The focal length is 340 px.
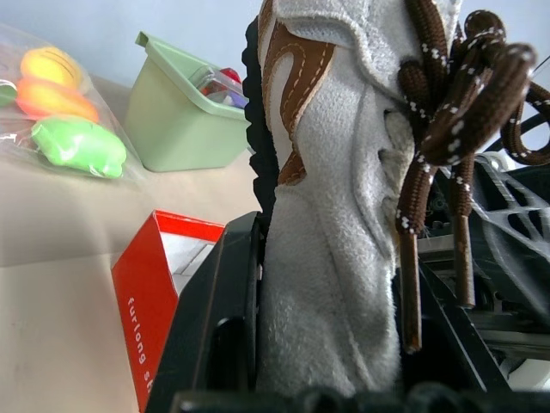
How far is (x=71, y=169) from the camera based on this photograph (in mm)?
392

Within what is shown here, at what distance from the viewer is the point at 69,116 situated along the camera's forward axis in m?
0.39

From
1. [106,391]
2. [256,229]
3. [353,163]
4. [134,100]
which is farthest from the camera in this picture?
[134,100]

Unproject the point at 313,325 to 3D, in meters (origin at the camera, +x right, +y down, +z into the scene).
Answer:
(0.007, 0.021, 0.060)

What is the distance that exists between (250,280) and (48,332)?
0.26 metres

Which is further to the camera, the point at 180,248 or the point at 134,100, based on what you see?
the point at 134,100

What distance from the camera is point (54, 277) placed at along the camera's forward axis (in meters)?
0.29

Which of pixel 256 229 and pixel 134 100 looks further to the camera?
pixel 134 100

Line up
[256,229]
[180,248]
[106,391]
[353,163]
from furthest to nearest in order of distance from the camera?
[180,248], [106,391], [256,229], [353,163]

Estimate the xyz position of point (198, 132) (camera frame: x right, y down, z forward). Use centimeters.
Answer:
(-10.7, -10.6, 48.8)

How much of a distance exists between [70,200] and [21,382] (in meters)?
0.19

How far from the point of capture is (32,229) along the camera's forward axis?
0.996 feet

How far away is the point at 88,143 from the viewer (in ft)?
1.25

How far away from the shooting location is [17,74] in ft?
1.39

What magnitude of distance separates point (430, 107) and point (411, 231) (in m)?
0.02

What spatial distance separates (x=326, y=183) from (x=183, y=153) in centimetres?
47.9

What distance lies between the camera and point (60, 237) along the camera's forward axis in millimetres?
318

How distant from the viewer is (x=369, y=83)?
6.2 centimetres

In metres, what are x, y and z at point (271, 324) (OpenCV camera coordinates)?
(0.000, 0.022, 0.063)

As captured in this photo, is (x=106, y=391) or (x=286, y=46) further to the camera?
(x=106, y=391)

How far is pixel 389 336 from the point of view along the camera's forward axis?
5.7 centimetres

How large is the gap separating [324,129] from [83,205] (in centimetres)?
37.1

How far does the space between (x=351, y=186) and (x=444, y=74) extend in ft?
0.09
